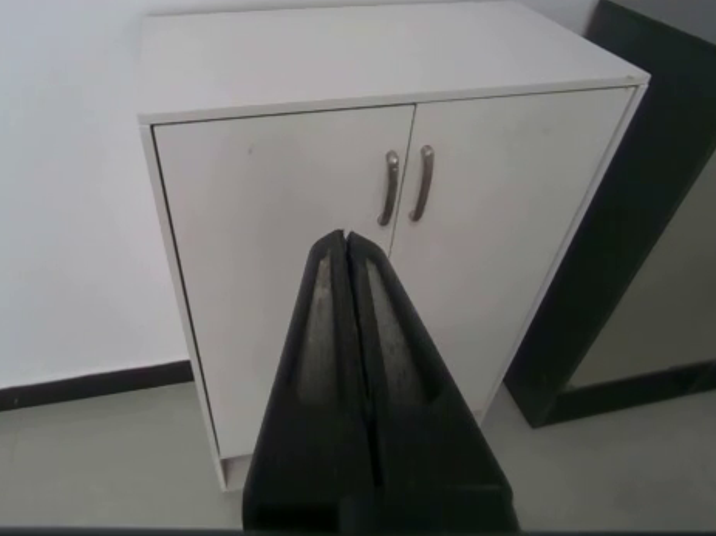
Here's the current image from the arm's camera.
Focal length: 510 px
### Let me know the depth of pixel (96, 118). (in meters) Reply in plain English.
About 0.722 meters from the camera.

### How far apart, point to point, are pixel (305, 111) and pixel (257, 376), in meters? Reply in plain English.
Around 0.417 meters, point to point.

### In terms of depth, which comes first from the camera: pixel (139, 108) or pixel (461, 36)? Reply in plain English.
Pixel (139, 108) is the nearer one.

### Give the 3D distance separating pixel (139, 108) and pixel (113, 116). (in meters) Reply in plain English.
Straight line: 0.359 meters.

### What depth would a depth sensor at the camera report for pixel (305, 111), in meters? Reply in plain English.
Its depth is about 0.484 meters.

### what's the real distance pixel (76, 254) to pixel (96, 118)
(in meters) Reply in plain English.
My estimate is 0.272 meters.

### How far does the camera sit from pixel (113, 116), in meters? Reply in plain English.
About 0.728 meters from the camera.

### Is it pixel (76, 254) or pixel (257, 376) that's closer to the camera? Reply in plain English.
Pixel (257, 376).

